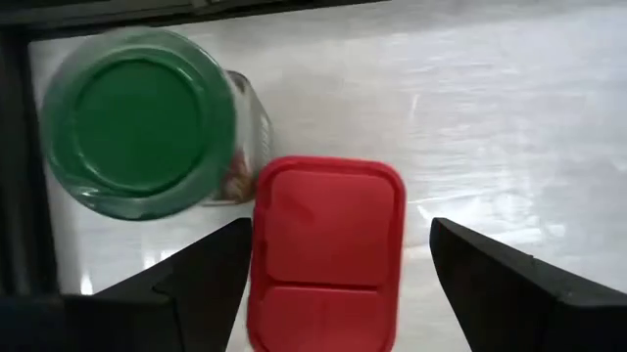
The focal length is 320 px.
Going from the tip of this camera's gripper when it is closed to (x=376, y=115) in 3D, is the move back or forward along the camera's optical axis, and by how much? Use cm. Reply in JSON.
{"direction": "forward", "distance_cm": 7.4}

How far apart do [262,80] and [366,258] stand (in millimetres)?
126

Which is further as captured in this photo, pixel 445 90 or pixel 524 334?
pixel 445 90

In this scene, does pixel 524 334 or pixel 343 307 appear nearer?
pixel 524 334

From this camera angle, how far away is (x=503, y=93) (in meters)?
0.187

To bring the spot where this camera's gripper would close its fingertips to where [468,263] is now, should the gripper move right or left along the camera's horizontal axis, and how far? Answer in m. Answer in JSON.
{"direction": "right", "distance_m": 0.031}

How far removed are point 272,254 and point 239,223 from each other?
0.014m

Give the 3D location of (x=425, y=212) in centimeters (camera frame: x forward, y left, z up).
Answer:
(18.4, -6.4, -2.0)

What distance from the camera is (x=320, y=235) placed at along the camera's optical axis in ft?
0.316

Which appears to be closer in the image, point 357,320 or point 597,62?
point 357,320

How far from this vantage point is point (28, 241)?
0.170 m

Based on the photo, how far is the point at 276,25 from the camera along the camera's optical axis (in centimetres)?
18.2

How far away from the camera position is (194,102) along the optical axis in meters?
0.074

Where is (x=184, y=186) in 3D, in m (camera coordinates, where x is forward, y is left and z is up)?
(0.074, 0.031, -0.002)

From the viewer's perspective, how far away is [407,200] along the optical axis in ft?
0.602

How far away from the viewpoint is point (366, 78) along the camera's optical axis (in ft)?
0.602

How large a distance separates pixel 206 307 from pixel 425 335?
15.5 cm

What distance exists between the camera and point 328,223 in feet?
0.316

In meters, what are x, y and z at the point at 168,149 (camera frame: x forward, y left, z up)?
(0.074, 0.034, 0.007)

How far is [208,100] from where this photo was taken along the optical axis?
0.242 ft

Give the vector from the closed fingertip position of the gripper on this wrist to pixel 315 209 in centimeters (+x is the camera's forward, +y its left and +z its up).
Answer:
(-1.3, 1.0, 1.0)

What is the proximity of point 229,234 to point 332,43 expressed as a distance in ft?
0.448

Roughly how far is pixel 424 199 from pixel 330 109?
2.98 inches

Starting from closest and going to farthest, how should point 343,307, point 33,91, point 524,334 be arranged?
point 524,334, point 343,307, point 33,91

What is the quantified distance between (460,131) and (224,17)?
15.1 cm

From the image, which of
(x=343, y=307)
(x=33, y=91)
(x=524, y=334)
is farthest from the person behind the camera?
(x=33, y=91)

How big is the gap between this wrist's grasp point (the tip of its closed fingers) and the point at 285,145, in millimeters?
85
